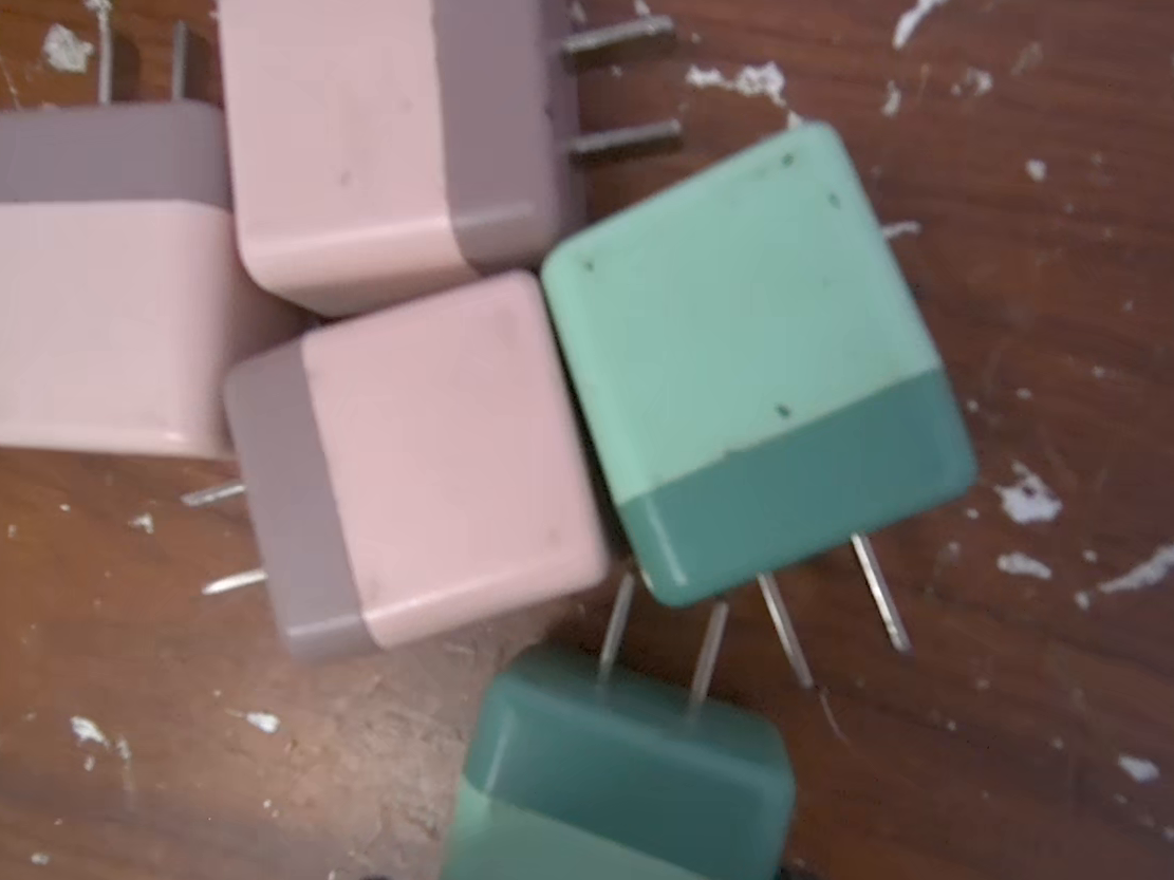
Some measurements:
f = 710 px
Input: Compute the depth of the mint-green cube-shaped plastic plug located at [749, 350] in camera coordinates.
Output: 9.1cm
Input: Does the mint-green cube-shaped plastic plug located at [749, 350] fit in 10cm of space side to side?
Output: Yes
